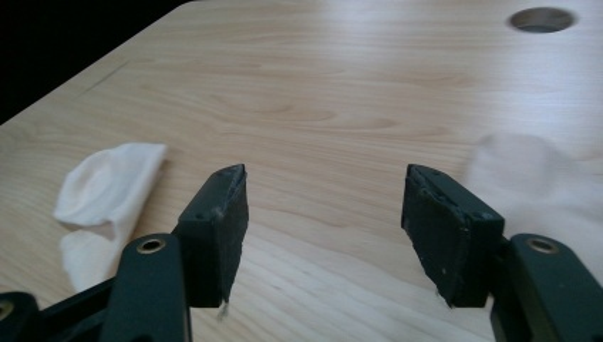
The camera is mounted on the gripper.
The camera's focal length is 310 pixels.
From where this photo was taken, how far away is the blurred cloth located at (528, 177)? ~18 centimeters
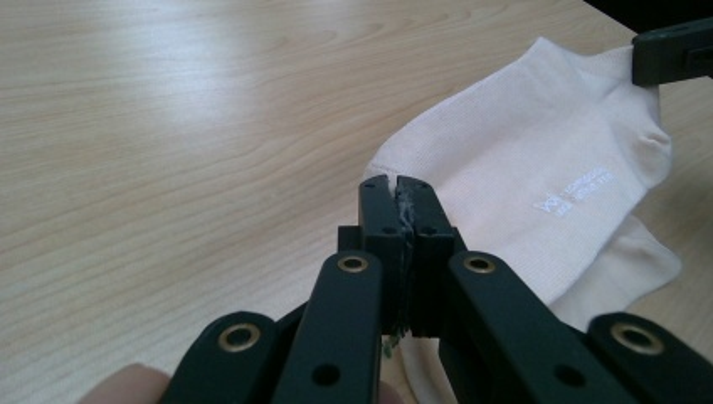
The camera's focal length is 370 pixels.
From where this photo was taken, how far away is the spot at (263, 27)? ~28 centimeters
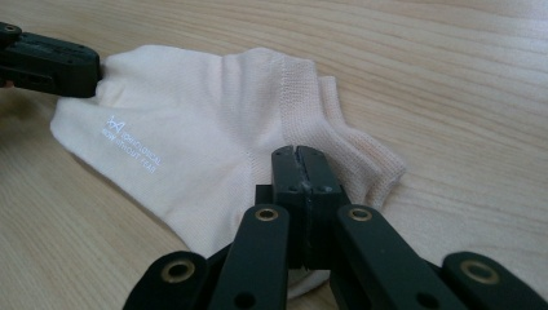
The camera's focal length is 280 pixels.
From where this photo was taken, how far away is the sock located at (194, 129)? ~12 centimeters
